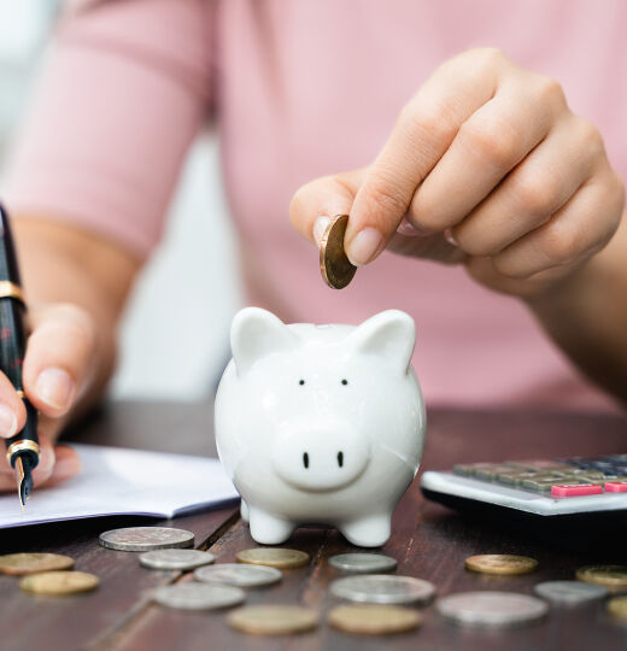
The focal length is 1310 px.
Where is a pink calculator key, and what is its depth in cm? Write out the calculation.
Location: (576, 490)
Opposite edges: (551, 491), (602, 488)
Size in the image = √((602 − 551)² + (491 − 488)²) = 51 px
True size ≈ 1.6 cm
Depth = focal length × true size / size in the image = 1310 × 1.6 / 51 = 41.1 cm
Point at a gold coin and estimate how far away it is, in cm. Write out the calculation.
Location: (374, 619)
Opposite edges: (327, 617), (420, 620)
Size in the image = √((420 − 327)² + (620 − 617)²) = 93 px
True size ≈ 2.4 cm
Depth = focal length × true size / size in the image = 1310 × 2.4 / 93 = 33.8 cm
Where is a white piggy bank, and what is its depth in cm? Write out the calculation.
Location: (321, 423)
Opposite edges: (321, 327), (323, 525)
Size in the image = √((323 − 321)² + (525 − 327)²) = 198 px
True size ≈ 6.2 cm
Depth = focal length × true size / size in the image = 1310 × 6.2 / 198 = 41.0 cm
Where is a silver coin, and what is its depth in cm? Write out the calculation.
Location: (491, 609)
Opposite edges: (437, 608), (548, 610)
Size in the image = √((548 − 437)² + (610 − 608)²) = 111 px
True size ≈ 2.9 cm
Depth = focal length × true size / size in the image = 1310 × 2.9 / 111 = 34.2 cm
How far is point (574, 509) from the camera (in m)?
0.397
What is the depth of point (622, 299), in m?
0.602
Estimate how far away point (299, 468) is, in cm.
40.1
